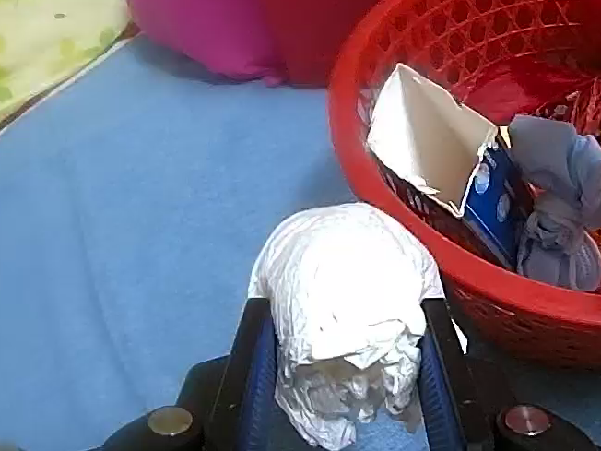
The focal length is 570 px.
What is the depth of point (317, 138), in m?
0.45
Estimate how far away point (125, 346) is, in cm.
34.8
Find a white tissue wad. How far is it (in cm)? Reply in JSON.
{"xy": [347, 279], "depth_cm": 10.7}
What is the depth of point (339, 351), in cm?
9.6
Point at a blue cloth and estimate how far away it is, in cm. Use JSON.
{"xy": [35, 292], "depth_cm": 42.2}
